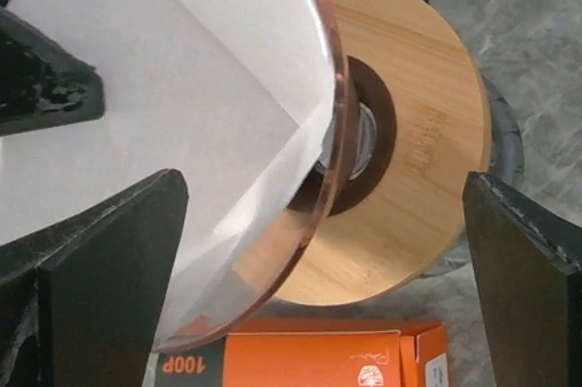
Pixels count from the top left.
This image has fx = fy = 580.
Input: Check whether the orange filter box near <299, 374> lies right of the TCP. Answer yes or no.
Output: no
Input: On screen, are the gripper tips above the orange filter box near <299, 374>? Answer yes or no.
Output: yes
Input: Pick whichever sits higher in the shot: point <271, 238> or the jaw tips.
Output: the jaw tips
